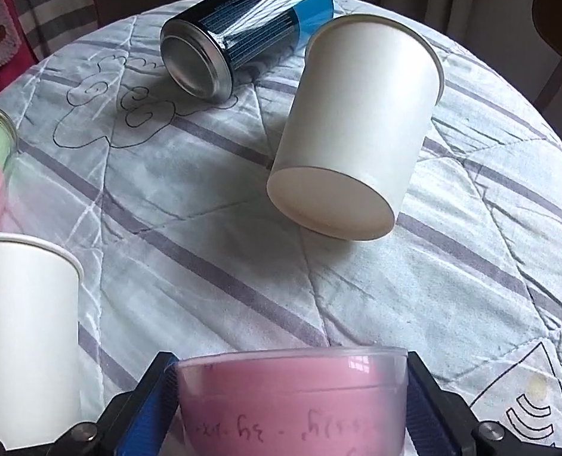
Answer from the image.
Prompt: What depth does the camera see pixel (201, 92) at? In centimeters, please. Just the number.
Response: 22

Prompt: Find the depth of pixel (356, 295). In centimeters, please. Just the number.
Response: 15

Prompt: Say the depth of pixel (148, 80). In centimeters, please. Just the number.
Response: 25

